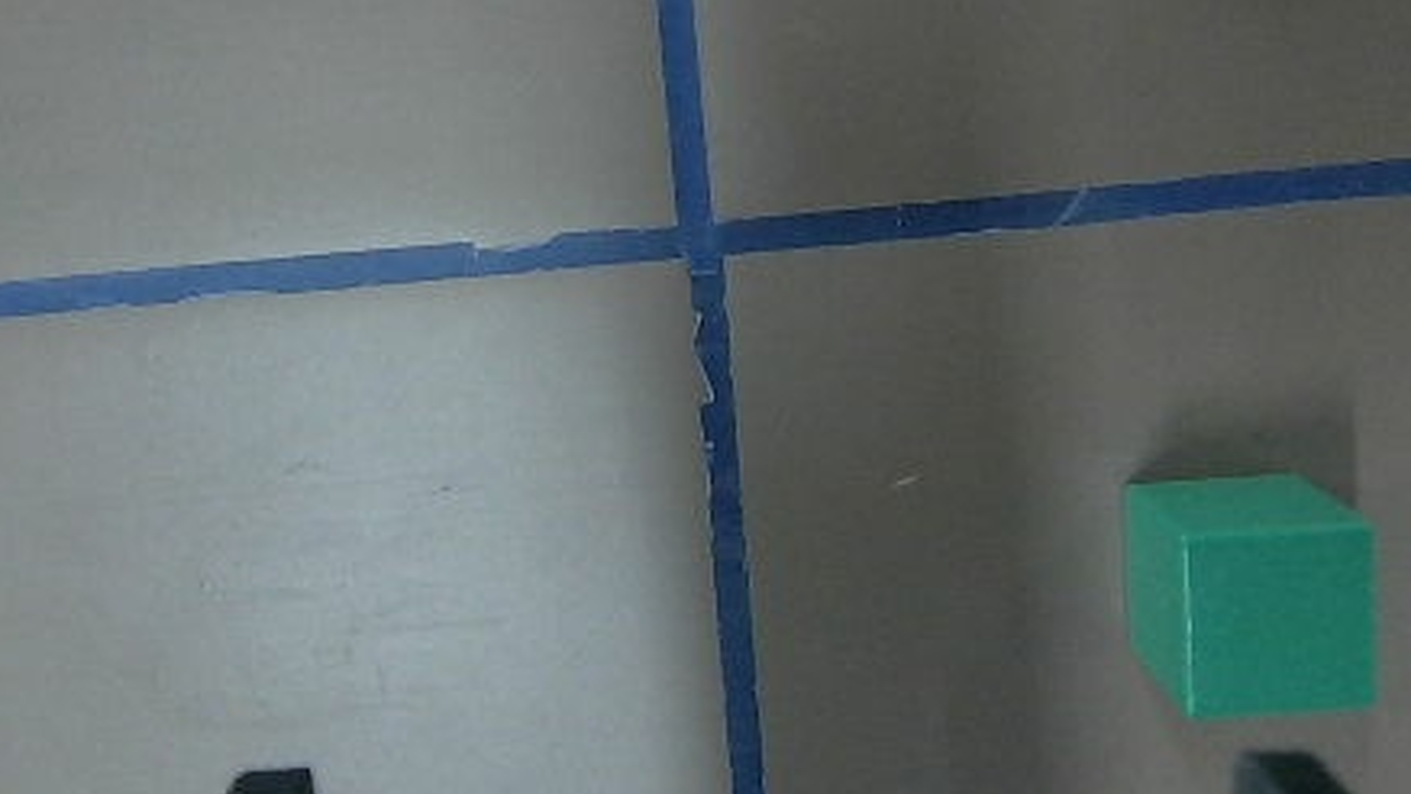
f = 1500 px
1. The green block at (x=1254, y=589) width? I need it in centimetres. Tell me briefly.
6.2 cm
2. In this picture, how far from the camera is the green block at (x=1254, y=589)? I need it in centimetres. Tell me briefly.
About 37.3 cm.
